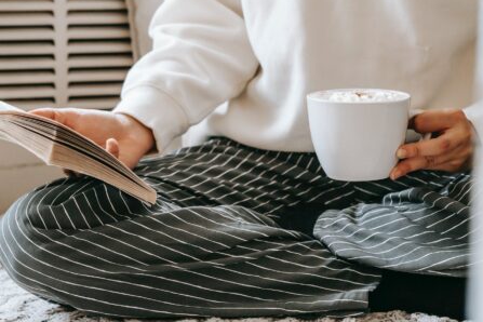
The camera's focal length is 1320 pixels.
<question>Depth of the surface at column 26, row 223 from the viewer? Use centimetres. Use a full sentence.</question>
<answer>The surface at column 26, row 223 is at a depth of 141.6 centimetres.</answer>
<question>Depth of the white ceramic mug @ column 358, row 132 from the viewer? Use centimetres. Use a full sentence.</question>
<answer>The white ceramic mug @ column 358, row 132 is at a depth of 137.3 centimetres.</answer>
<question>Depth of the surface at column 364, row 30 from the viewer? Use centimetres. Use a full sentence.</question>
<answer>The surface at column 364, row 30 is at a depth of 155.4 centimetres.</answer>
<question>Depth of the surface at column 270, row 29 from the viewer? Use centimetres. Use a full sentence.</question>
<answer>The surface at column 270, row 29 is at a depth of 160.9 centimetres.</answer>
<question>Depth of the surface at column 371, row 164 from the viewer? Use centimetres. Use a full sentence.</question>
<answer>The surface at column 371, row 164 is at a depth of 139.0 centimetres.</answer>
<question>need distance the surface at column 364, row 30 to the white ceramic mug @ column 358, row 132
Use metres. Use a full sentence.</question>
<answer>Taking depth into account, the surface at column 364, row 30 and the white ceramic mug @ column 358, row 132 are 0.218 metres apart.</answer>
